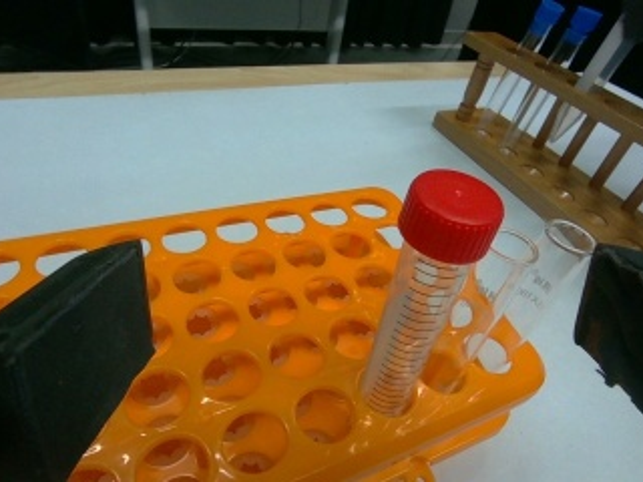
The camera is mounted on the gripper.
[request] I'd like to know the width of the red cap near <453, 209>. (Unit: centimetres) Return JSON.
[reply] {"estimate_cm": 1.9}
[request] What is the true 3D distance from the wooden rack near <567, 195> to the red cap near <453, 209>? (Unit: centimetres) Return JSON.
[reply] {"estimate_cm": 28.8}
